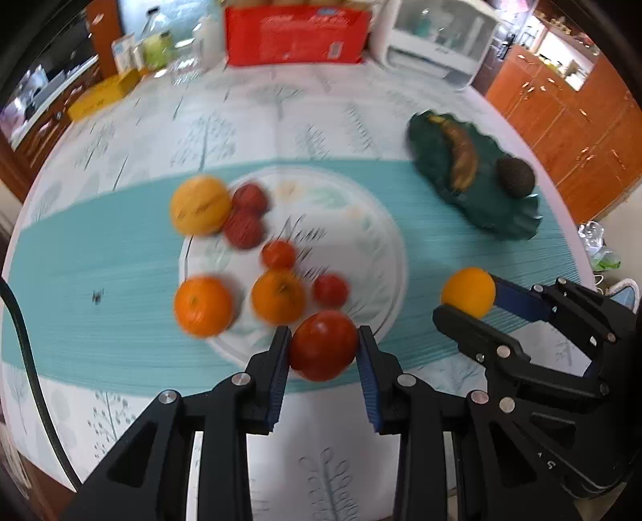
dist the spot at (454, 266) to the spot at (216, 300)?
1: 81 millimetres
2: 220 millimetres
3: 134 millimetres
2

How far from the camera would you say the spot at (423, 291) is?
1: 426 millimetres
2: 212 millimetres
2

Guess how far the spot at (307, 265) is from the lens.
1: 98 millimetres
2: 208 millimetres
2

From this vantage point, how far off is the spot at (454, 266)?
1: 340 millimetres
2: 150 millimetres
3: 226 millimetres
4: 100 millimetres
3

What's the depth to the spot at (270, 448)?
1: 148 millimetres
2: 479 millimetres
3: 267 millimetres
1

